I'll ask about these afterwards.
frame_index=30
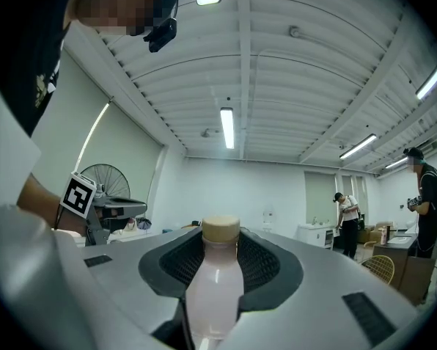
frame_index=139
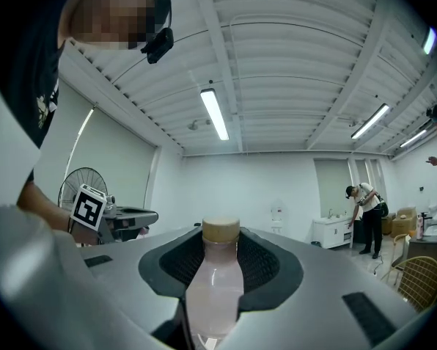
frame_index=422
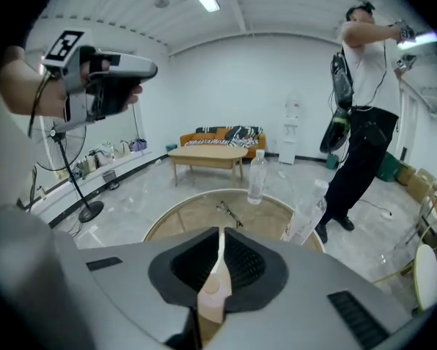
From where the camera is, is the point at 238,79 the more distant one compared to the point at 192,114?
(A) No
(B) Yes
A
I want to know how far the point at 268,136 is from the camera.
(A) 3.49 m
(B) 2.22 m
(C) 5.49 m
B
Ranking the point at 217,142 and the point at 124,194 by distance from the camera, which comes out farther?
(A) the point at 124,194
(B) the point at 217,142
B
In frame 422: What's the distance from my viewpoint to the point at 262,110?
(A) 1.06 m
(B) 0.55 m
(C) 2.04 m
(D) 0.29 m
C
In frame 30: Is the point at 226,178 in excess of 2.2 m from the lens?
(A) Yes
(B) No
A
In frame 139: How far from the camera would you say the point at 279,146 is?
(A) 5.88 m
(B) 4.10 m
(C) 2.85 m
C
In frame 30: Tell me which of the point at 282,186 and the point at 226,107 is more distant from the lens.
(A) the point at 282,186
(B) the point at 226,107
A
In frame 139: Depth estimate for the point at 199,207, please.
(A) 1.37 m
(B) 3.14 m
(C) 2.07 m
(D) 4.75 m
B
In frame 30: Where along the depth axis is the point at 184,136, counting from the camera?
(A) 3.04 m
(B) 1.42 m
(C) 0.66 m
A
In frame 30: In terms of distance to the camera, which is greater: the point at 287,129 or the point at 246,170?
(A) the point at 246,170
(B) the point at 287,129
A
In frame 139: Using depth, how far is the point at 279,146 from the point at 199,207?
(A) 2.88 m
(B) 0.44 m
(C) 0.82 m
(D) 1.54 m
A
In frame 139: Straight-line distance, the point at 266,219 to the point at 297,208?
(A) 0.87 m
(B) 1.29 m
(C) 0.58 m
A
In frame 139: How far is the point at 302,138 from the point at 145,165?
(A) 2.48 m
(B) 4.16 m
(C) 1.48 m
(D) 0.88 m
B
